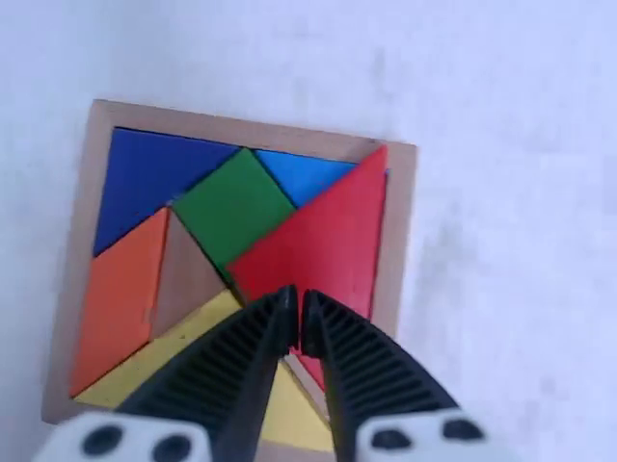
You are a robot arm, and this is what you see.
Tell me how wide the green square @ x=236, y=204 is. Report lengths in cm. Tell me briefly. Close to 3.4 cm.
Straight-line distance, the yellow triangle @ x=292, y=423 to the green square @ x=236, y=204? Report lengths in cm. Tell me briefly. Estimated: 7.8 cm.
Give me the direct distance from the red triangle @ x=324, y=249 to the light blue triangle @ x=303, y=177. Report lengths in cm. Tell me briefly. Roughly 2.7 cm in a straight line.
Distance of the green square @ x=236, y=204 from the lens? Report lengths in cm. Tell me briefly. Looks like 15.3 cm.
